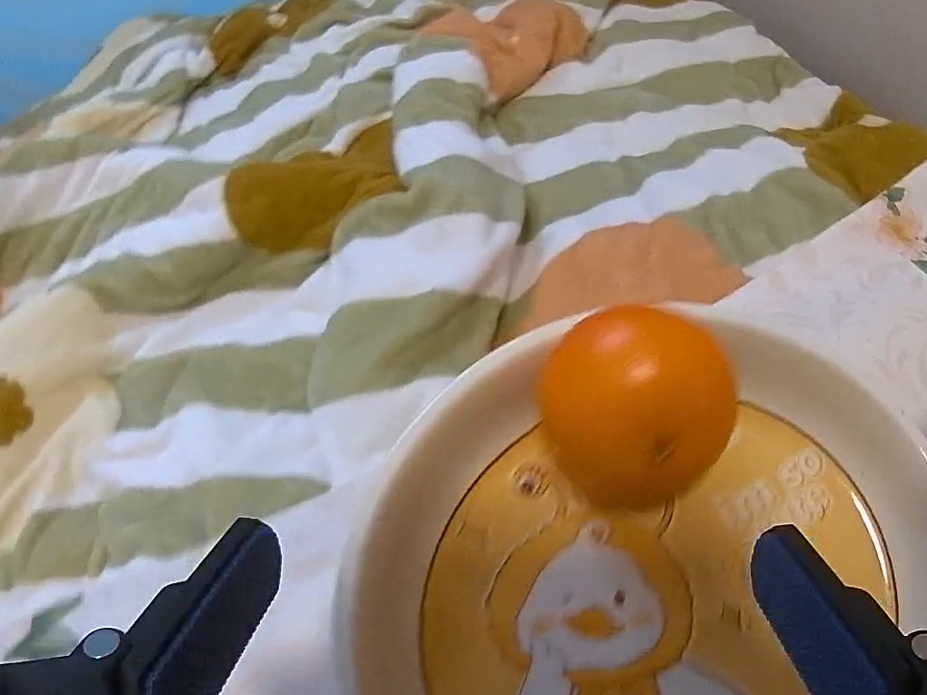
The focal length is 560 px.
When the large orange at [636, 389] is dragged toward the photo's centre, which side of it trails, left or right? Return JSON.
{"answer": "right"}

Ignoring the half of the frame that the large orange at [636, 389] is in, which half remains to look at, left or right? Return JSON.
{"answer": "left"}

